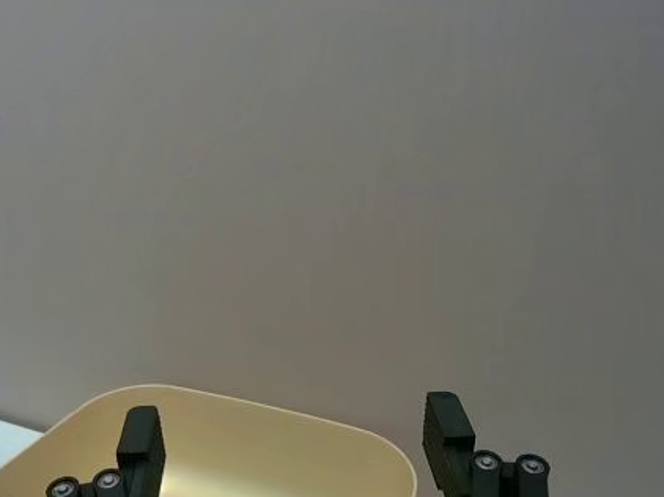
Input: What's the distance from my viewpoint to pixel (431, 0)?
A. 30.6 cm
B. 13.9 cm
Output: A
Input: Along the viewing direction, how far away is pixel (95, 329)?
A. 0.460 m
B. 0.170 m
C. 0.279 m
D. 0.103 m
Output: A
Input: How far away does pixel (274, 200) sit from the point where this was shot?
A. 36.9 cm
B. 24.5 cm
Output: A
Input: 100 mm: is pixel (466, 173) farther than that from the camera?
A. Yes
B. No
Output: A
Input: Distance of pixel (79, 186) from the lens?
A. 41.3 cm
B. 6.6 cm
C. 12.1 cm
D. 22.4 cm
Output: A
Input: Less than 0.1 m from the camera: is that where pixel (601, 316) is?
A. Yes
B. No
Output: B
